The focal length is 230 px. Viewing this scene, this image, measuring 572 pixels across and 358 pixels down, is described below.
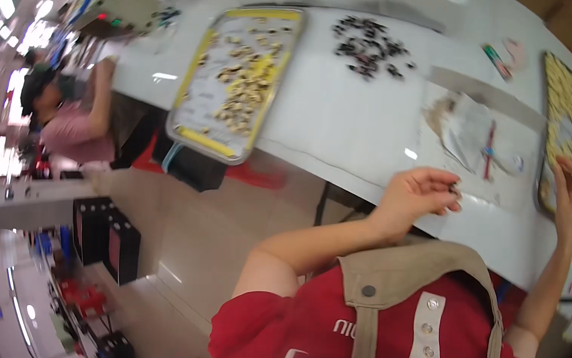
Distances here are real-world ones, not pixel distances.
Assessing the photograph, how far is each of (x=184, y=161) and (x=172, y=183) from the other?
1.040 metres

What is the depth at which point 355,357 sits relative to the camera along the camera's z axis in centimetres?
13.3

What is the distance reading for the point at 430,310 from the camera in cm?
18.1

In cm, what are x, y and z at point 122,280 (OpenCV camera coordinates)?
(-163.1, 94.5, 169.4)

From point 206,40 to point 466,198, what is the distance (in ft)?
2.064

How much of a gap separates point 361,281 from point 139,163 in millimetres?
1173

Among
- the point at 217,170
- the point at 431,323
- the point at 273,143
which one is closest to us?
the point at 431,323

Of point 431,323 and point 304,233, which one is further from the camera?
point 304,233

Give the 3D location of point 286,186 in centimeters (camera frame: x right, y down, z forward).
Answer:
(0.1, 3.9, 122.6)

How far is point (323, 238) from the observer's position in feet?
0.986

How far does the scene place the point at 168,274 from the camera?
1933 millimetres

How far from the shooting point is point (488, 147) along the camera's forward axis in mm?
260

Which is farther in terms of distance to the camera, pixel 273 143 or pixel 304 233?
pixel 273 143

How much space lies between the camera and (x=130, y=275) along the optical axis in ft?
5.796

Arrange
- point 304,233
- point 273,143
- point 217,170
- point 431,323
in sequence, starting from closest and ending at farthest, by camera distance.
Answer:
point 431,323
point 304,233
point 273,143
point 217,170

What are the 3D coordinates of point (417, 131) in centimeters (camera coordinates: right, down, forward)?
(20.3, -7.8, 31.4)

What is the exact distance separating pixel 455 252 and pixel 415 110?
222 mm

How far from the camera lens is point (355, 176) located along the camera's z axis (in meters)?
0.359

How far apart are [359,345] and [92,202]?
108.78 inches

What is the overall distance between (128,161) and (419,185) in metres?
1.230

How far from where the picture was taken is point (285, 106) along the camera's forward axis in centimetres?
39.6

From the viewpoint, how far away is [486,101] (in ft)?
0.848
